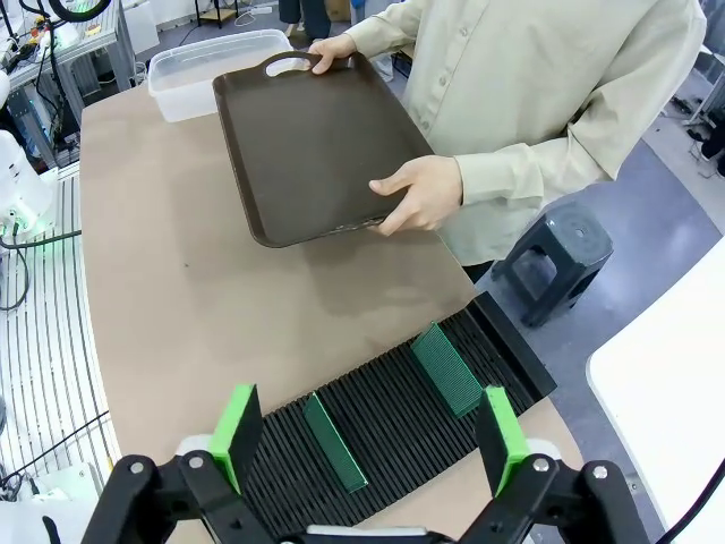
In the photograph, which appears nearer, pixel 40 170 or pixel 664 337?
pixel 664 337

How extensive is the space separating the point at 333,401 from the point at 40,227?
847 millimetres

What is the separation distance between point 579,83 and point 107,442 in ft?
3.068

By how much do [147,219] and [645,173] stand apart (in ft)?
9.602

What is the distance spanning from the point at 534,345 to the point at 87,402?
5.084 ft

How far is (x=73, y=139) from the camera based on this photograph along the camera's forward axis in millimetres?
1650

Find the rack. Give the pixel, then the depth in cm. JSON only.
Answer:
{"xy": [395, 419], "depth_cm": 51.5}

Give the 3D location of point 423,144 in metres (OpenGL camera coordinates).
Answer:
(0.096, 0.217, -0.608)

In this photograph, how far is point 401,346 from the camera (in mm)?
565

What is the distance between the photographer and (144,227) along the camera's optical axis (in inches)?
25.51

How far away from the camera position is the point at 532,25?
422 mm

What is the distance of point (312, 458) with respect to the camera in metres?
0.480

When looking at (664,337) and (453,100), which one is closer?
(453,100)

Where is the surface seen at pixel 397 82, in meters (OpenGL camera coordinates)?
(0.216, 1.235, -2.285)

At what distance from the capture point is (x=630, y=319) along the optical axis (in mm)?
1683

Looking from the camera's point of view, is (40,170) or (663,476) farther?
(40,170)

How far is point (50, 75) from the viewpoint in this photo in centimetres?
133.2

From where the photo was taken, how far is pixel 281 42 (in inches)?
32.50
